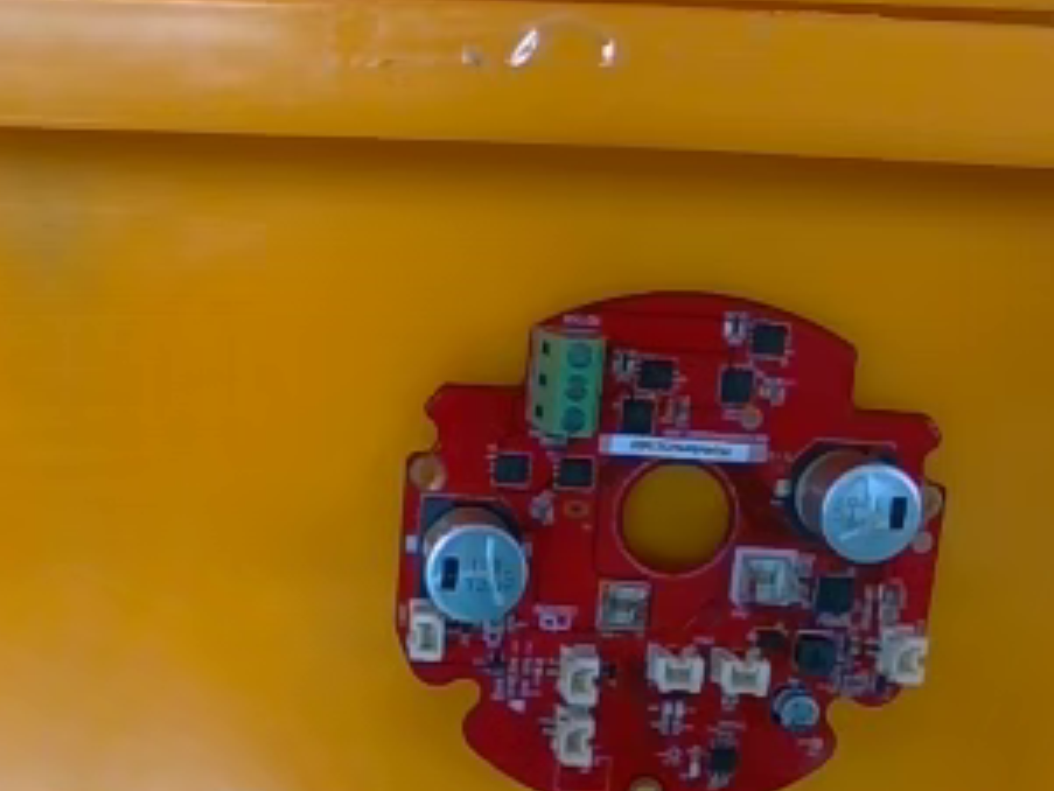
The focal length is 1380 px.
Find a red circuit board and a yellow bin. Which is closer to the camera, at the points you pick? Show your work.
Red circuit board: at (733, 677), depth ≈ 23.5 cm
Yellow bin: at (57, 92), depth ≈ 15.0 cm
Compare the depths: 15.0 < 23.5
Closer to the camera: yellow bin
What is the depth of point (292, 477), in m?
0.235
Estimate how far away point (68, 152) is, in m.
0.214
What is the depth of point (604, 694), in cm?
23.6
